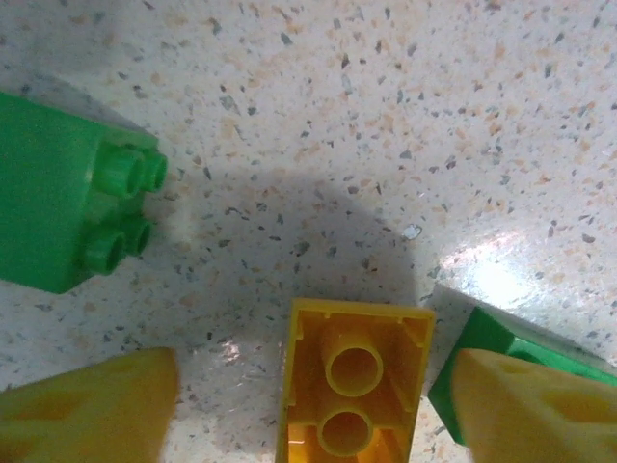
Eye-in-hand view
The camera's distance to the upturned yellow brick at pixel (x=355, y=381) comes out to 3.5 in.
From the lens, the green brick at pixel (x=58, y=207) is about 2.5 in away.
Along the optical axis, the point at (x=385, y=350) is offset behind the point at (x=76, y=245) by 1.2 in.
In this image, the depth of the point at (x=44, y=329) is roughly 3.9 in.
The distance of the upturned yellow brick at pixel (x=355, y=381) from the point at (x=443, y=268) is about 1.6 in.
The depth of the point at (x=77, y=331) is 4.0 in.
